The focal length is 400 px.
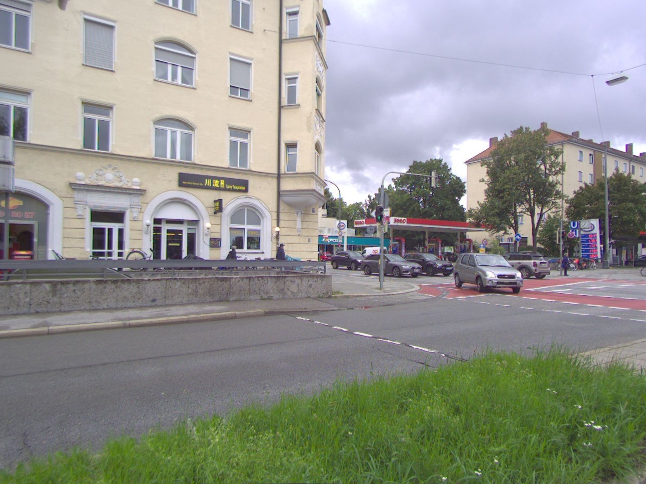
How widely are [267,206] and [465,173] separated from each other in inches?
2224

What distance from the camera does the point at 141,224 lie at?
689 inches

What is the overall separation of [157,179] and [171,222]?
2.08 meters

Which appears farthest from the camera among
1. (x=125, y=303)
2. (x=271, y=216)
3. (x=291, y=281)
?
(x=271, y=216)

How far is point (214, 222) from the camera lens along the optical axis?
762 inches

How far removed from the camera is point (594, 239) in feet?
140

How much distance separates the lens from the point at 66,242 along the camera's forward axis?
52.1 ft

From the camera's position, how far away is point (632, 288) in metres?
16.8

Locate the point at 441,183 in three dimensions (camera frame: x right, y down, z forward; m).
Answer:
(21.76, -10.40, 75.08)

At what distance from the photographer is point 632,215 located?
44406 mm

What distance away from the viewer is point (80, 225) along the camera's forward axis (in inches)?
636

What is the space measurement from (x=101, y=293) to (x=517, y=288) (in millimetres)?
14897

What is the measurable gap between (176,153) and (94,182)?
12.6ft

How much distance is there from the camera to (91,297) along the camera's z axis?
9210mm

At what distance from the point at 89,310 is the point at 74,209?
9.24m

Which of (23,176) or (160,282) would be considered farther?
(23,176)

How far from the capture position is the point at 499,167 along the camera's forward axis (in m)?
42.0

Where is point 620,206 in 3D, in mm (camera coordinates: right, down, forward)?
(34922, -4028, 48727)

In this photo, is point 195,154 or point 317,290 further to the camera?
point 195,154

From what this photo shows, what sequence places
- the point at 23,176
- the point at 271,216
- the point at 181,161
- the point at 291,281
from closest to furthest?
the point at 291,281 → the point at 23,176 → the point at 181,161 → the point at 271,216

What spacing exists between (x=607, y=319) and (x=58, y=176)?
1885 centimetres

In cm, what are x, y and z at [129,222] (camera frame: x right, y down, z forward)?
(-859, -84, 1723)

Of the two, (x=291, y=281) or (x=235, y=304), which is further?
(x=291, y=281)
